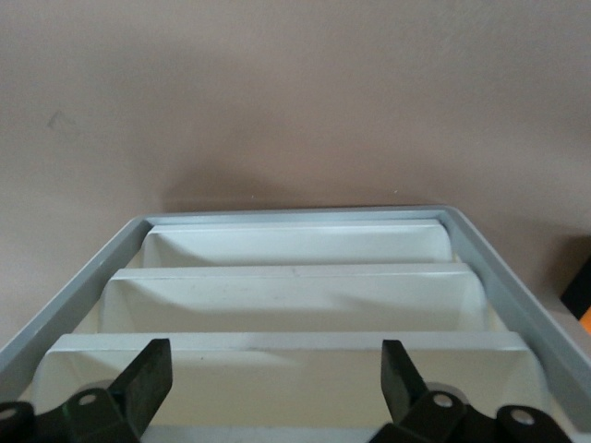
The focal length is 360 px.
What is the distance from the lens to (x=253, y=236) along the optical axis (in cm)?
30.5

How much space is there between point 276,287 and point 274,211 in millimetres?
86

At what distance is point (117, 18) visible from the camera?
10.35 inches

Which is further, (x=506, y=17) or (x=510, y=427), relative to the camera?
(x=506, y=17)

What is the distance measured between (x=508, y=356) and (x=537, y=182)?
0.18 metres

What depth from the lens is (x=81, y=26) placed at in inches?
10.51

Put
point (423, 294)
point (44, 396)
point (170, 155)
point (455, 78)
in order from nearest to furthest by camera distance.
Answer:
point (44, 396) < point (423, 294) < point (455, 78) < point (170, 155)

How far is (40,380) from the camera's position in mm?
180

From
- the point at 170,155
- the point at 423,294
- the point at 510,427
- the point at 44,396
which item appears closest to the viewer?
the point at 510,427

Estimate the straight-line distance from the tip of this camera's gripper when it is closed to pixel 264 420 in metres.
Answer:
0.06

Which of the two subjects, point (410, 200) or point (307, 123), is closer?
point (307, 123)

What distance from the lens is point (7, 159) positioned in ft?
1.06

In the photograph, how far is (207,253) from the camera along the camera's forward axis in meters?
0.31

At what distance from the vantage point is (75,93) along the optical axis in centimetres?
29.0

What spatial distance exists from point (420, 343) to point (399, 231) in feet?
0.43

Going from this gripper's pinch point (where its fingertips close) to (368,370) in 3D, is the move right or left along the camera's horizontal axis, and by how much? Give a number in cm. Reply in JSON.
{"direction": "right", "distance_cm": 4.7}

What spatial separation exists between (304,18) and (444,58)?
105 mm

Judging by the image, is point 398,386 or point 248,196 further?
point 248,196

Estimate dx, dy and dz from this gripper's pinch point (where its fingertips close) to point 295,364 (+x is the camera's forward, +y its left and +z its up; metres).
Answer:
(0.020, -0.009, -0.009)

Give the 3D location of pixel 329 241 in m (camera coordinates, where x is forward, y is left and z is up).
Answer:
(0.304, -0.026, -0.013)

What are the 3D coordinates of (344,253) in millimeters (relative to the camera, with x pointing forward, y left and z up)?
(307, -40, -24)

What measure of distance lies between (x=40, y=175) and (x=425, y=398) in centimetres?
36.6

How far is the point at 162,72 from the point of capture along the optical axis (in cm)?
27.8

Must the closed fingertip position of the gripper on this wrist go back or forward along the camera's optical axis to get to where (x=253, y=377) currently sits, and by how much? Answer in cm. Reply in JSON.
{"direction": "forward", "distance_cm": 2.6}

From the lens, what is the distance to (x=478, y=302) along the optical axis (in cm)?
22.7

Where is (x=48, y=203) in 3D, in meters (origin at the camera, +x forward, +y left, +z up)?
(0.340, 0.239, 0.021)

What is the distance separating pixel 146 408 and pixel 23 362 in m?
0.10
